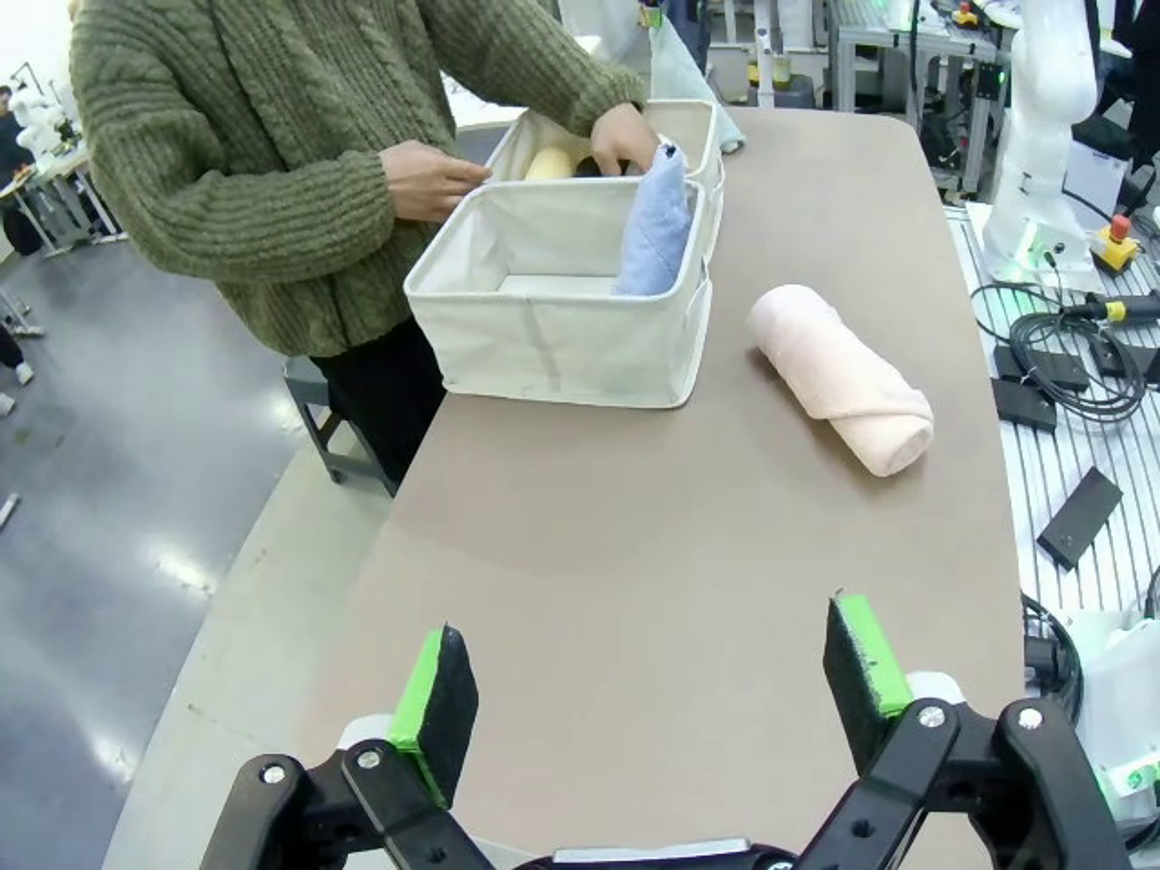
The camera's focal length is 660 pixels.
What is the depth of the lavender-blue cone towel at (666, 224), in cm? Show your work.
Actual span ≈ 6.2 cm
Opposite edges: (630, 214), (689, 231)
Apparent span = √((689 - 630)² + (231 - 214)²) = 61 px
Distance = focal length · actual span / apparent span = 660 · 6.2 / 61 = 67.1 cm
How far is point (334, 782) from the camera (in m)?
0.09
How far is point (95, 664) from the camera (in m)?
1.56
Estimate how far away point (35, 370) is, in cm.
274.0
